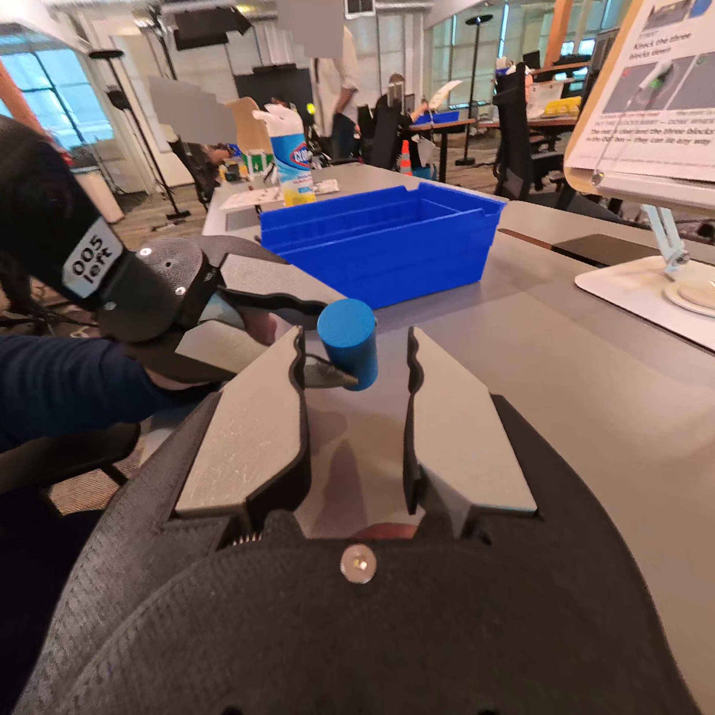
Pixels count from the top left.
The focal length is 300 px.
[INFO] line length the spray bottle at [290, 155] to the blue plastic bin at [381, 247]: 549 millimetres
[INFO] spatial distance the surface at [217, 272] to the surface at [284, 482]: 162 millimetres
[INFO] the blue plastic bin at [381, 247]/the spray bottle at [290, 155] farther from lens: the spray bottle
